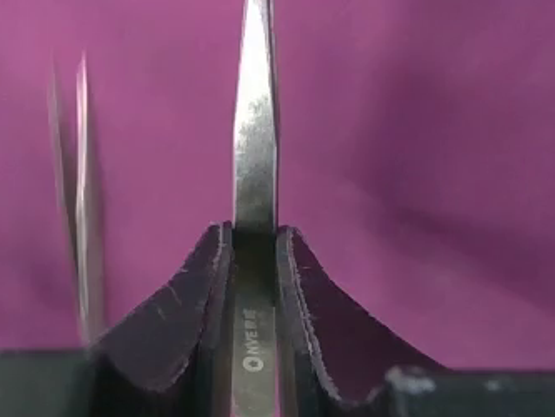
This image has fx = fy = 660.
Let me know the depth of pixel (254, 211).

Around 137 millimeters

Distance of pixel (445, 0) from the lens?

Around 155 millimeters

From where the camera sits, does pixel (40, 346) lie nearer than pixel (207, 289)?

No

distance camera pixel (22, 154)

Around 253 millimeters

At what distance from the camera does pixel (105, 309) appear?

Around 265 millimeters

